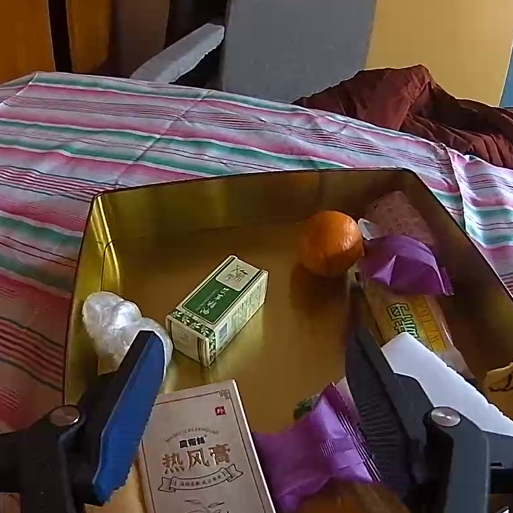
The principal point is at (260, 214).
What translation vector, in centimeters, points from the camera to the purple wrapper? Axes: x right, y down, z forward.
(9.9, 2.2, 25.4)

